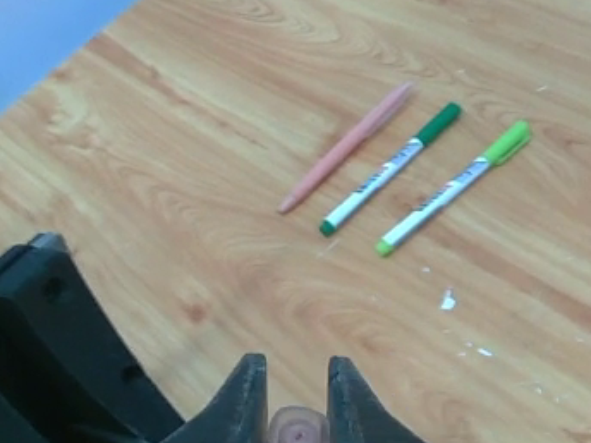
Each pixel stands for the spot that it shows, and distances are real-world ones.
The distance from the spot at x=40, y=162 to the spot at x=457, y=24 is 38.4 cm.
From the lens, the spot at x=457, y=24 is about 56.9 cm away.
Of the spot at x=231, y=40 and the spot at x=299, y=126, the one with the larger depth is the spot at x=231, y=40.
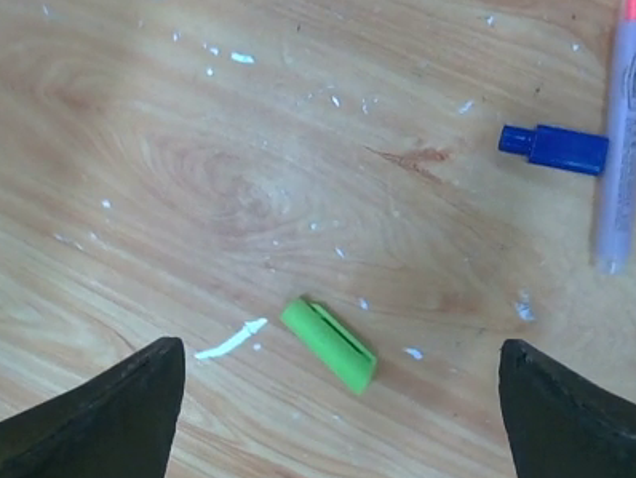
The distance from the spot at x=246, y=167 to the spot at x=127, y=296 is 7.3 cm.
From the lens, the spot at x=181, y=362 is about 15.1 cm away.
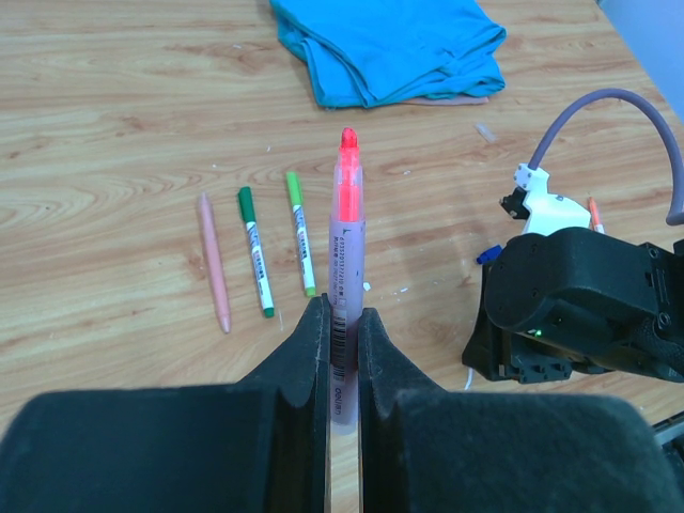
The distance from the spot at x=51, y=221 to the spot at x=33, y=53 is 21.4 cm.
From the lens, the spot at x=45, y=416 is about 3.4 cm away.
